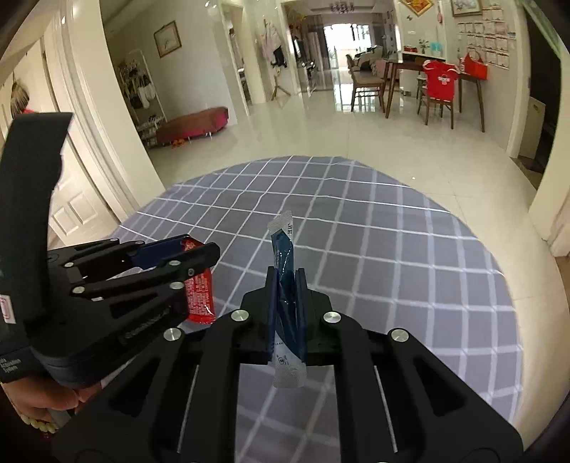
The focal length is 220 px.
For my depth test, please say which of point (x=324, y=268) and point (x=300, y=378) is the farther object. point (x=324, y=268)
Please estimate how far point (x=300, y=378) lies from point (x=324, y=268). 9 centimetres
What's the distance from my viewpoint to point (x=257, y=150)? 205 centimetres
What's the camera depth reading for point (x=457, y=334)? 10 centimetres
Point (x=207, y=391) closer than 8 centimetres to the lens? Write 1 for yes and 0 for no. 1
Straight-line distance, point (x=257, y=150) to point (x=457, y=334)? 212 centimetres
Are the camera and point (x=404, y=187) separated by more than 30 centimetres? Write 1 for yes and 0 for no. 0
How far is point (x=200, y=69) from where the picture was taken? 228 centimetres
